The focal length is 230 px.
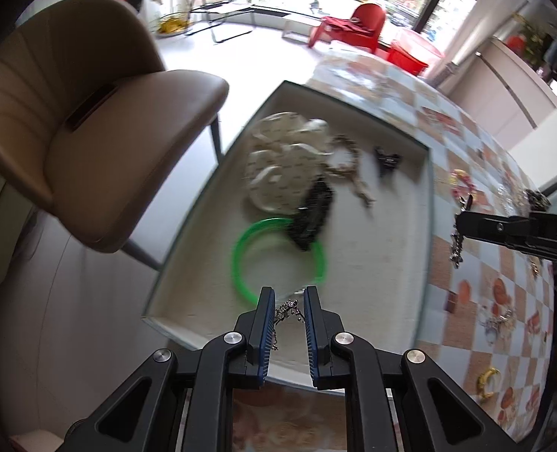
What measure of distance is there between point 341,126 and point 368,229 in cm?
13.9

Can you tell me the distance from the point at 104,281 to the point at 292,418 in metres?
0.839

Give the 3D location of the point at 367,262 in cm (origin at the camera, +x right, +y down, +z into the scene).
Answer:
(8.5, 3.4, 20.8)

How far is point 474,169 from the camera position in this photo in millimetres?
311

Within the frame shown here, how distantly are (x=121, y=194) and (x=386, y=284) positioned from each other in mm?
411

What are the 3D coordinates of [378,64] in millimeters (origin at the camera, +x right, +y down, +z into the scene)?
(211, -355, 378)

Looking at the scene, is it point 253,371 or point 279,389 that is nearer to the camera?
point 253,371

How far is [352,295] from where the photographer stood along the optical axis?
7.64 inches

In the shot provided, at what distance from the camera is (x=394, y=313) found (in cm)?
19.3

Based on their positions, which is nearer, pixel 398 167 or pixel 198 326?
pixel 198 326

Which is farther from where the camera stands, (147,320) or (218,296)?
(218,296)

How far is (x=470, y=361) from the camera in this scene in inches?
7.01

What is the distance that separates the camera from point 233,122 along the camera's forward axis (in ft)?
3.328

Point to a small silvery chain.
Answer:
(285, 311)

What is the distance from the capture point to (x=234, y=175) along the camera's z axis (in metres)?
0.220

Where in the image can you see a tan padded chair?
(98,135)

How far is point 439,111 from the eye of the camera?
0.352 meters

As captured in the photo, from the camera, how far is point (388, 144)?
0.267 meters

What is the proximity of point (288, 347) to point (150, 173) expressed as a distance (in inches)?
14.04
